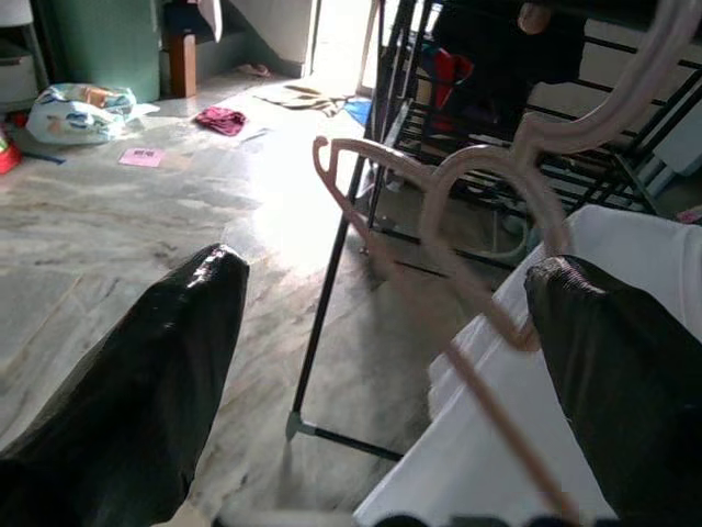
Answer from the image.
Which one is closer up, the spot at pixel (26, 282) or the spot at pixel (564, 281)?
The spot at pixel (564, 281).

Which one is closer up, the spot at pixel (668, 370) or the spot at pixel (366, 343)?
The spot at pixel (668, 370).

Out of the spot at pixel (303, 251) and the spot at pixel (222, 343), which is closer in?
The spot at pixel (222, 343).

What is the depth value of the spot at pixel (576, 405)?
0.083 m.

